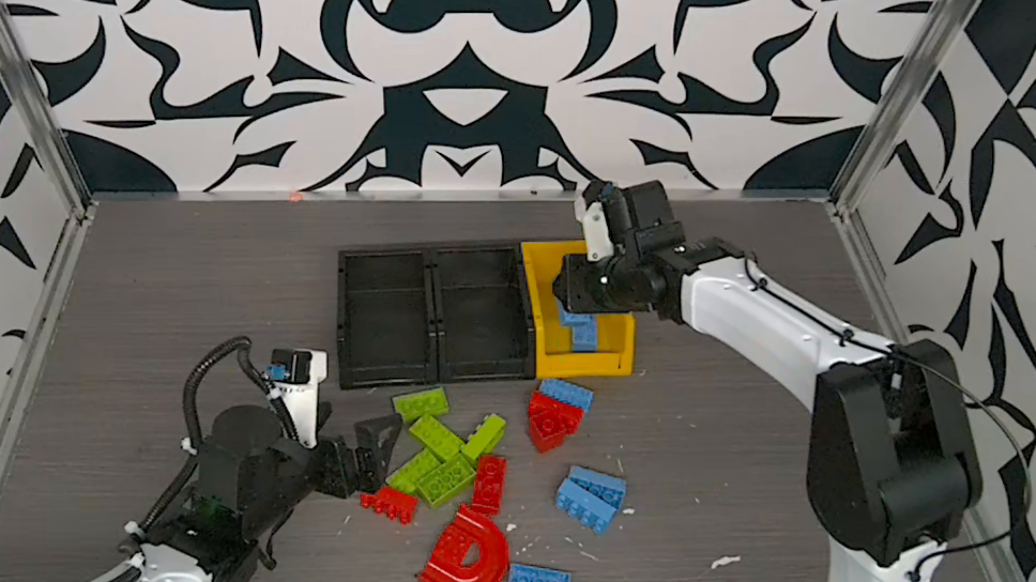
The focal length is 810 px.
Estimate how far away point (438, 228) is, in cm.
126.9
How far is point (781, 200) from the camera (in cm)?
128.1
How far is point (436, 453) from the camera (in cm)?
95.7
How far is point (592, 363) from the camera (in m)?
1.005
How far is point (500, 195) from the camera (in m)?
1.293
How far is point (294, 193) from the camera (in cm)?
128.1
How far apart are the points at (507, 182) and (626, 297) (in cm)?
48.4
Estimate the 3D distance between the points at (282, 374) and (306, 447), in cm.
7.4
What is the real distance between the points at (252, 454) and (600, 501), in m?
0.432
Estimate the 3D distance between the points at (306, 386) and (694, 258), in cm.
37.5
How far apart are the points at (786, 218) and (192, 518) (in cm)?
100.1
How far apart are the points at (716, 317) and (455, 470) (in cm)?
38.1
